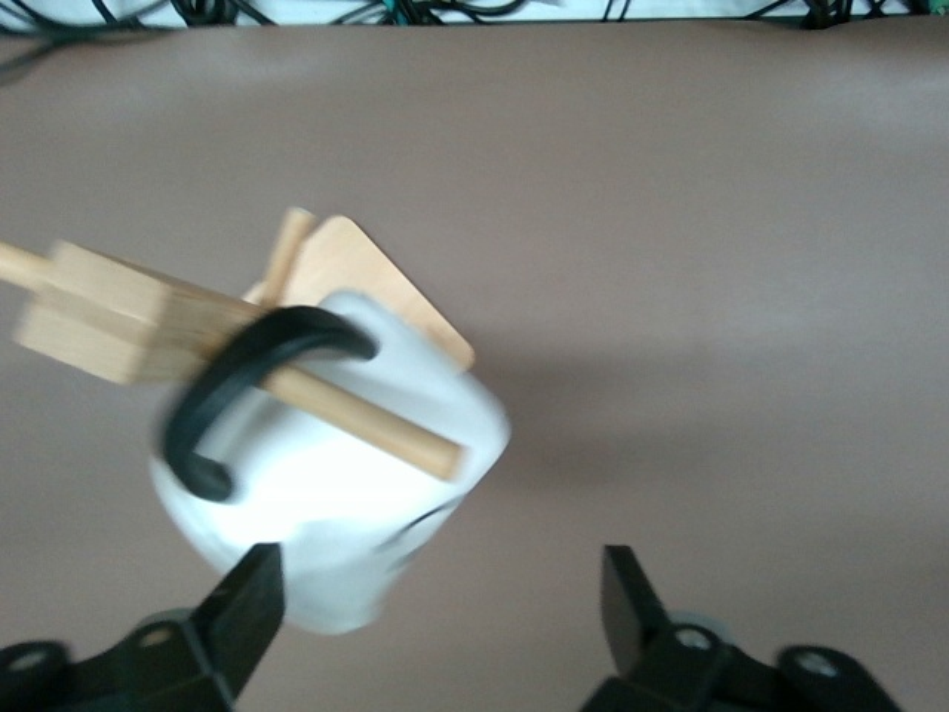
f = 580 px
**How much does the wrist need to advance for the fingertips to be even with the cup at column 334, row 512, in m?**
about 0.014 meters

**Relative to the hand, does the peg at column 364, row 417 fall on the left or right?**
left

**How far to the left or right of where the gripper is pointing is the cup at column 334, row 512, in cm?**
3.4 centimeters to the left

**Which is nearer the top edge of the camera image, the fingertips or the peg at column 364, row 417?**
the peg at column 364, row 417

